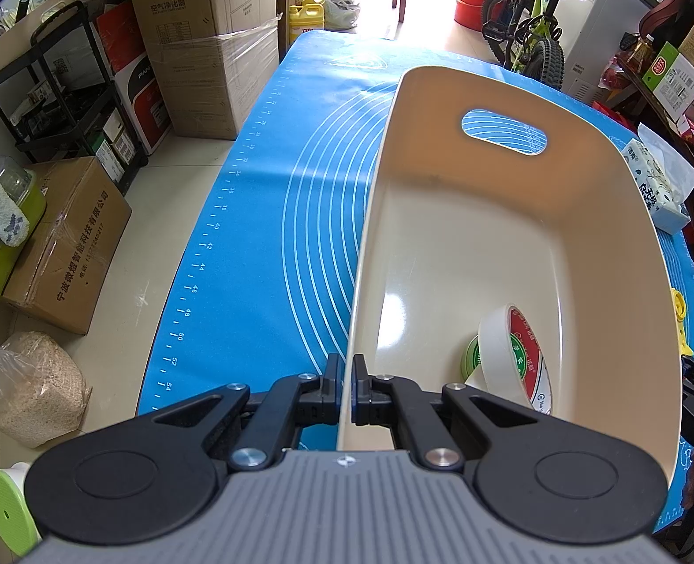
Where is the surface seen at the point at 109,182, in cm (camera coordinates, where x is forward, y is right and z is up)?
(64.9, -60.3, 25.3)

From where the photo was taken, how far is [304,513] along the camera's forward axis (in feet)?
0.14

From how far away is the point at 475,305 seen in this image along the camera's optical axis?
0.25m

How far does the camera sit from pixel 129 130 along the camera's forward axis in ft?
2.43

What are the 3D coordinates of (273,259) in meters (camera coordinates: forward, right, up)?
(0.254, -0.058, 0.017)

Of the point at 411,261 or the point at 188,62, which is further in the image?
the point at 188,62

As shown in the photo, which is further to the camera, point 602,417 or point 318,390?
point 602,417

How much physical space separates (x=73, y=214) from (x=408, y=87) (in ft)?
2.44

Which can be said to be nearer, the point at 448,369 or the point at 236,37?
the point at 448,369

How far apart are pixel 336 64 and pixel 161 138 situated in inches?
31.48

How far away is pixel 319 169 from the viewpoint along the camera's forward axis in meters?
0.30

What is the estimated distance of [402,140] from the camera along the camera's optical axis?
25.5 cm

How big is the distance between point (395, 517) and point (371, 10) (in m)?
2.18

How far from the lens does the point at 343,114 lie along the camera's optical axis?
13.14 inches

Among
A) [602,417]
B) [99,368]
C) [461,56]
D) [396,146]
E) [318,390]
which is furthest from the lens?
[99,368]

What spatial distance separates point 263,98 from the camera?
341 mm

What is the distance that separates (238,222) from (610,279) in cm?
31.4

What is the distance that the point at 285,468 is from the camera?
53 mm

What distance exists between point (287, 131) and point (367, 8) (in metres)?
1.90

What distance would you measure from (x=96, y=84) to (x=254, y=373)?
0.92 meters

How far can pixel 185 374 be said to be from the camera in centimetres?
21.1

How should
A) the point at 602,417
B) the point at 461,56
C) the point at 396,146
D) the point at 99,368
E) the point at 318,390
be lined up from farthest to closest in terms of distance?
the point at 99,368, the point at 461,56, the point at 396,146, the point at 602,417, the point at 318,390

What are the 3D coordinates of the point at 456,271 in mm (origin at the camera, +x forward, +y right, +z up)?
(260, 90, 9)
